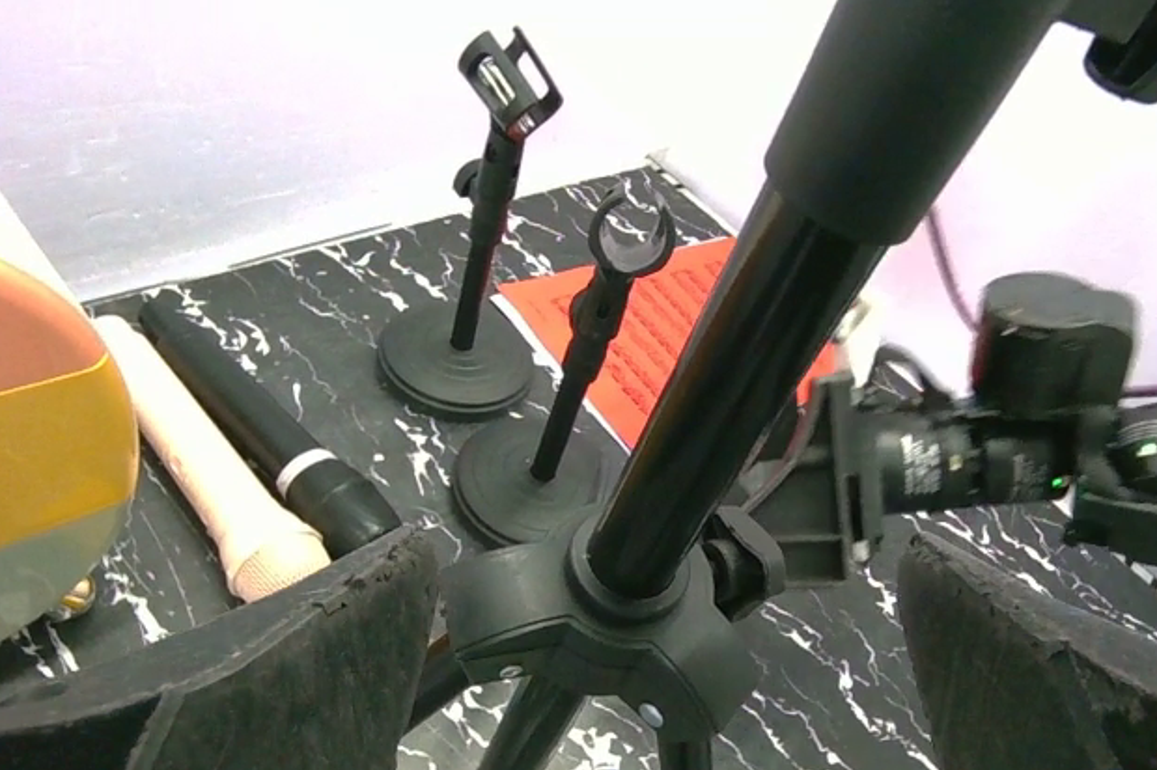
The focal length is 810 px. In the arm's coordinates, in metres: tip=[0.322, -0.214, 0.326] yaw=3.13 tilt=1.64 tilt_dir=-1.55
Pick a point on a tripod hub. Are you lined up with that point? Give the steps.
Tripod hub: pixel (620, 618)
Going straight down, the gripper lands at: (638, 586)
Gap right in the picture ≈ -0.002 m
Gap up in the picture ≈ -0.004 m
Picture right, in the arm's axes = (cos(yaw), sin(yaw)) = (cos(3.13), sin(3.13)) = (-1.000, 0.012)
Picture up, in the arm's axes = (-sin(yaw), cos(yaw)) = (-0.012, -1.000)
Move = gap right × picture right + gap up × picture up = -0.002 × (-1.000, 0.012) + (-0.004) × (-0.012, -1.000) = (0.002, 0.004) m
Goal = tip + move = (0.322, -0.214) + (0.002, 0.004) = (0.324, -0.210) m
Length of the move = √(0.002² + 0.004²) = 0.004 m
Lined up (within 0.02 m)? 0.004 < 0.02, so yes
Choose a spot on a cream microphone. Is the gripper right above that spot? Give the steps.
Cream microphone: pixel (209, 478)
Going straight down, the gripper lands at: (638, 586)
Gap right in the picture ≈ -0.162 m
Gap up in the picture ≈ 0.197 m
Picture right, in the arm's axes = (cos(yaw), sin(yaw)) = (cos(3.13), sin(3.13)) = (-1.000, 0.012)
Picture up, in the arm's axes = (-sin(yaw), cos(yaw)) = (-0.012, -1.000)
Move = gap right × picture right + gap up × picture up = -0.162 × (-1.000, 0.012) + 0.197 × (-0.012, -1.000) = (0.160, -0.199) m
Goal = tip + move = (0.322, -0.214) + (0.160, -0.199) = (0.482, -0.413) m
Length of the move = √(0.160² + (-0.199)²) = 0.255 m
Lined up (within 0.02 m)? 0.255 ≥ 0.02, so no
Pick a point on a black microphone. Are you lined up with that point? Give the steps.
Black microphone: pixel (282, 461)
Going straight down, the gripper lands at: (638, 586)
Gap right in the picture ≈ -0.132 m
Gap up in the picture ≈ 0.218 m
Picture right, in the arm's axes = (cos(yaw), sin(yaw)) = (cos(3.13), sin(3.13)) = (-1.000, 0.012)
Picture up, in the arm's axes = (-sin(yaw), cos(yaw)) = (-0.012, -1.000)
Move = gap right × picture right + gap up × picture up = -0.132 × (-1.000, 0.012) + 0.218 × (-0.012, -1.000) = (0.129, -0.220) m
Goal = tip + move = (0.322, -0.214) + (0.129, -0.220) = (0.451, -0.434) m
Length of the move = √(0.129² + (-0.220)²) = 0.255 m
Lined up (within 0.02 m)? 0.255 ≥ 0.02, so no
